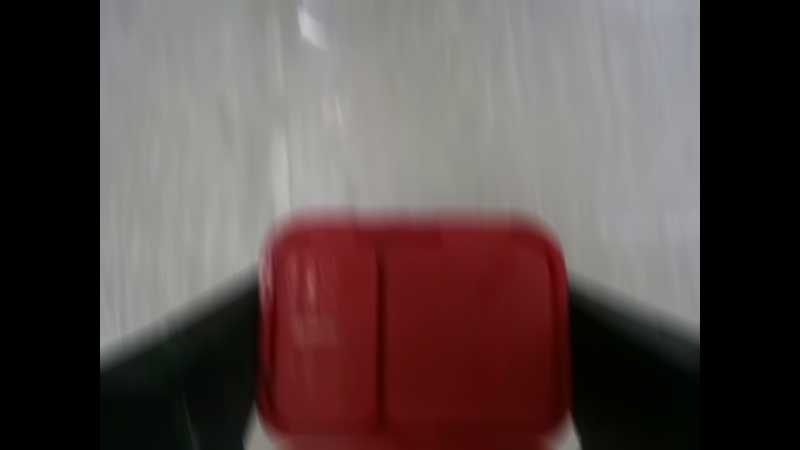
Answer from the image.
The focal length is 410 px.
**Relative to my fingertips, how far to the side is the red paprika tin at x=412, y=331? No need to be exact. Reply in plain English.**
My estimate is 3 mm to the left.

